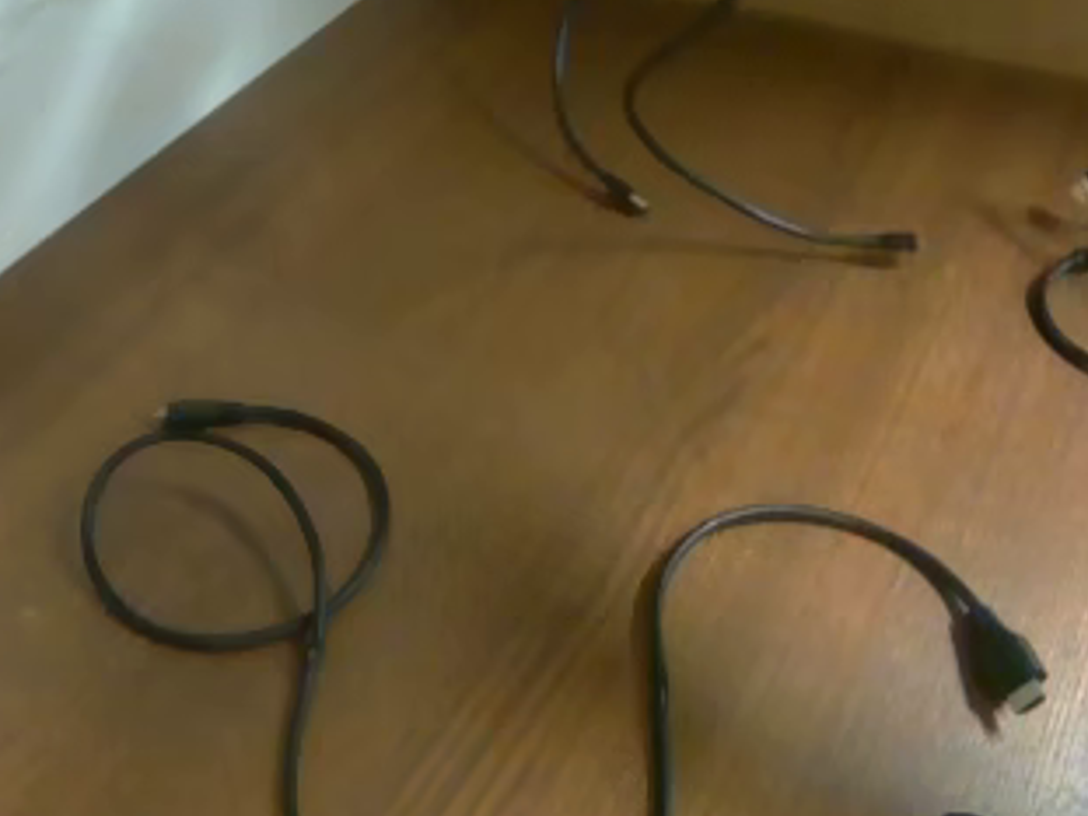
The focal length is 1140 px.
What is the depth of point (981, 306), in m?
0.627
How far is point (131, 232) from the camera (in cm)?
71.7
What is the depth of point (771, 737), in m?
0.453
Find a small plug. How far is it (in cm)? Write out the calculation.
Location: (1005, 674)
Edge pixels: (960, 616), (1032, 707)
Size in pixels = sqrt((1032 - 960)^2 + (707 - 616)^2) = 116 px
Physical size ≈ 4.5 cm
Distance from the camera = focal length * physical size / size in pixels = 1140 * 4.5 / 116 = 44.2 cm
